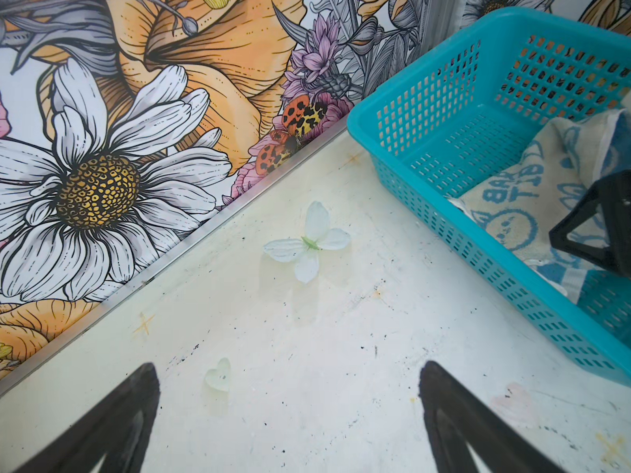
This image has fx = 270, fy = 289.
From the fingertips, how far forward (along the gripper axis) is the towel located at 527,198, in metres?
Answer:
approx. 0.205 m
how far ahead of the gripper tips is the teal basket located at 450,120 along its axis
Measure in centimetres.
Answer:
approx. 34.7 cm
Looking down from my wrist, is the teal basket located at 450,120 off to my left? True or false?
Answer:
false
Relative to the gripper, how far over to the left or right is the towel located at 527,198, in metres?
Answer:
right: 0.259 m
